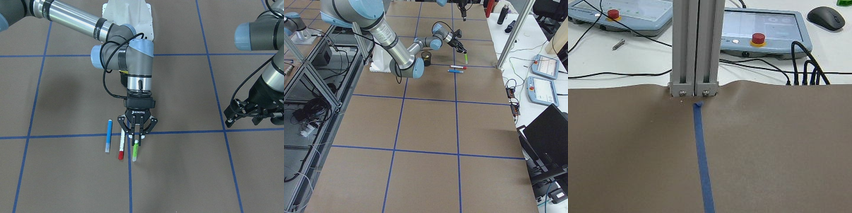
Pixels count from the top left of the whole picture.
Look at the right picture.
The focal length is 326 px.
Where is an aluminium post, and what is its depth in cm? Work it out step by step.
Position in the image: (694, 4)
Endpoints: (673, 7), (725, 8)
Apparent span = √((725 − 673)² + (8 − 7)²) = 52 px
Real span ≈ 6.1 cm
Distance = focal length × real span / apparent span = 326 × 6.1 / 52 = 38.2 cm
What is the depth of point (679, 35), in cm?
40.5
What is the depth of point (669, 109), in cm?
44.2
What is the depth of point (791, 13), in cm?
88.9
